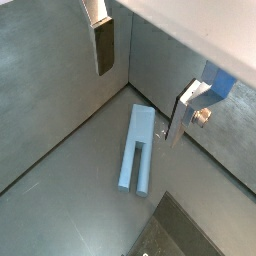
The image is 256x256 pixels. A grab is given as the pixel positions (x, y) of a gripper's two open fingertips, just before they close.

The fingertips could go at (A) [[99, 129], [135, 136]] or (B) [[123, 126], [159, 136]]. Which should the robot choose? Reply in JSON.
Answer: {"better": "B", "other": "finger_hits_object"}

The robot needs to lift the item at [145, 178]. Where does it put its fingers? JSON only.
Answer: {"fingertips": [[121, 143], [156, 151]]}

